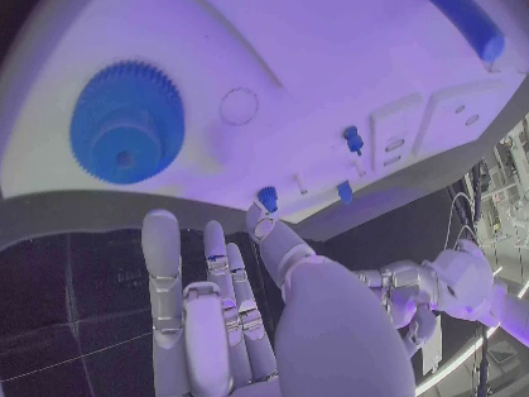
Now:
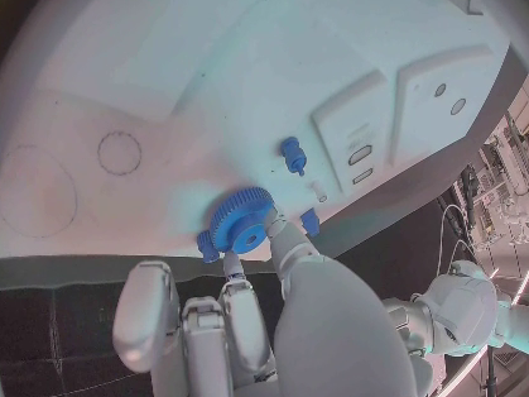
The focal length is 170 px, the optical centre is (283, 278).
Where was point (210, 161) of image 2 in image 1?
[298, 133]
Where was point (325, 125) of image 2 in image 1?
[377, 122]
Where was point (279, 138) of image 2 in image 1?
[345, 126]
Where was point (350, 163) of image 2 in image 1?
[386, 150]
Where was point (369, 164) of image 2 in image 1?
[399, 153]
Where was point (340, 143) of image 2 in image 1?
[384, 135]
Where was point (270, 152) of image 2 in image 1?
[338, 134]
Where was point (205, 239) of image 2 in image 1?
[269, 193]
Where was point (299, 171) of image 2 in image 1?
[357, 150]
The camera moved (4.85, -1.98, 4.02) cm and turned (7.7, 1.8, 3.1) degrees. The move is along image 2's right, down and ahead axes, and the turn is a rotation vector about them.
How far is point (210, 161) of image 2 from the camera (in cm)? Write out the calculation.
Match in image 1: (298, 133)
Lens distortion: too large to triangulate
Depth by eye ≈ 8.9 cm
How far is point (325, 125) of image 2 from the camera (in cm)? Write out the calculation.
Match in image 1: (377, 122)
Lens distortion: too large to triangulate
Depth by eye ≈ 9.1 cm
